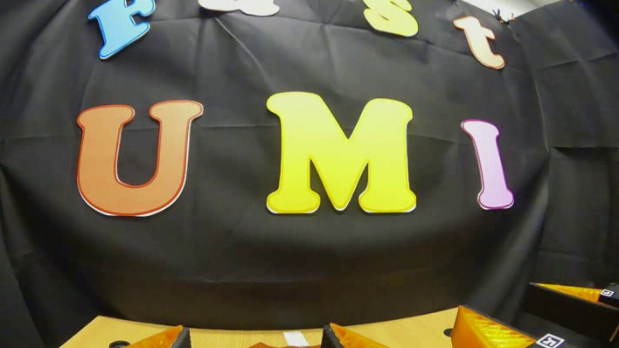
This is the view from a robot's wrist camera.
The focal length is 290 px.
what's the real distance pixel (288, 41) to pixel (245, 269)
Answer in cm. 63.2
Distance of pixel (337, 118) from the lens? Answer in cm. 62.9
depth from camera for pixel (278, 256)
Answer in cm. 54.9
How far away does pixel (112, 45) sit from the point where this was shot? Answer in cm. 55.1
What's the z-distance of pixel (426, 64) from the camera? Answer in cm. 73.0
